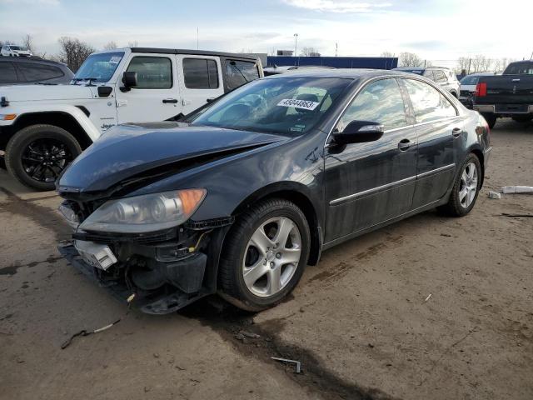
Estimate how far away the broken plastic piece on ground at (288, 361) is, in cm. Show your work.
Edge pixels: (271, 356), (300, 373)
Physical span ≈ 18.6 cm
Span in pixels = √((300 - 271)² + (373 - 356)²) = 34 px
Focal length ≈ 440 px
Depth = focal length · physical span / span in pixels = 440 · 18.6 / 34 = 240.7 cm
